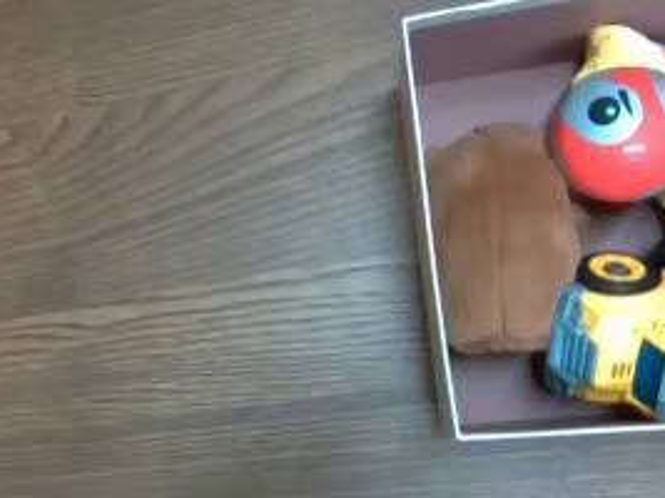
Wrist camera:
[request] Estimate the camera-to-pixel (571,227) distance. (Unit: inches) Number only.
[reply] 15.1
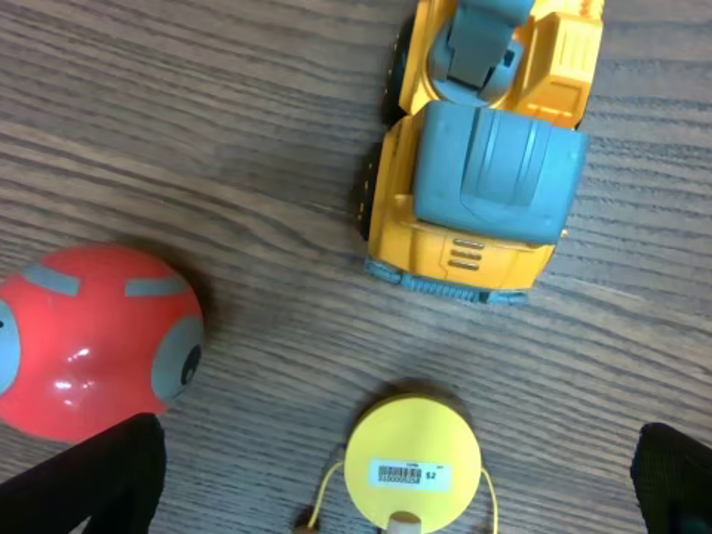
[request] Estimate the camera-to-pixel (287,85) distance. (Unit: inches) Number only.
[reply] 7.0
